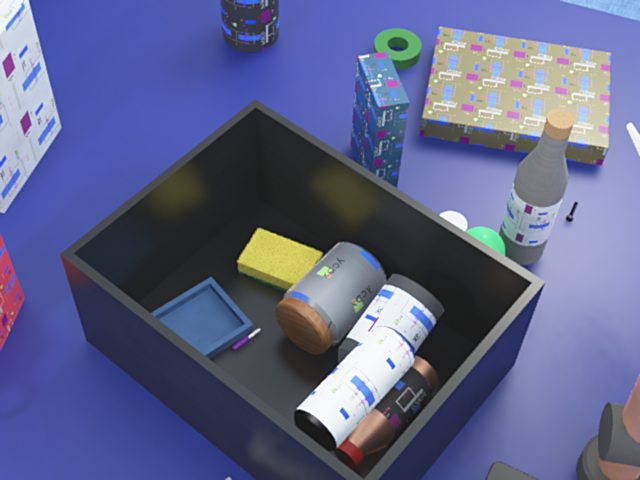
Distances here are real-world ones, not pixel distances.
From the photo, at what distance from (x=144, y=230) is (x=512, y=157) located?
20.84 inches

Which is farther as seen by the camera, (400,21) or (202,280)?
(400,21)

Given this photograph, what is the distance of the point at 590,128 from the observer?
132.4 cm

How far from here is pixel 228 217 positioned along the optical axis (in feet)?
4.06

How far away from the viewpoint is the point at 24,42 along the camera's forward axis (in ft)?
3.90

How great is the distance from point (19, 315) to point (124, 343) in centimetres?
18.4

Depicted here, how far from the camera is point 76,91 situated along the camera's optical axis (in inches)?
54.67

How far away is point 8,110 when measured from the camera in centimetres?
119.3

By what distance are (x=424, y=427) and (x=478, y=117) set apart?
55.4 centimetres

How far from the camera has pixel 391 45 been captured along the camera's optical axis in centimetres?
146.1

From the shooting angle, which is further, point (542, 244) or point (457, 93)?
point (457, 93)

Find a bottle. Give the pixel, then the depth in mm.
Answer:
(389, 414), 1041 mm

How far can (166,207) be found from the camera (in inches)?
43.51

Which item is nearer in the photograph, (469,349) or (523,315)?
(523,315)

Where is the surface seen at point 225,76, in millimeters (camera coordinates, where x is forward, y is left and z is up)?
(1416, 137, 237)

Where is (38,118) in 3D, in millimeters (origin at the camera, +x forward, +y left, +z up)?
(1273, 366, 158)

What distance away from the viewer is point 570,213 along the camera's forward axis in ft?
4.17

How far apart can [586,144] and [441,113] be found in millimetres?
197
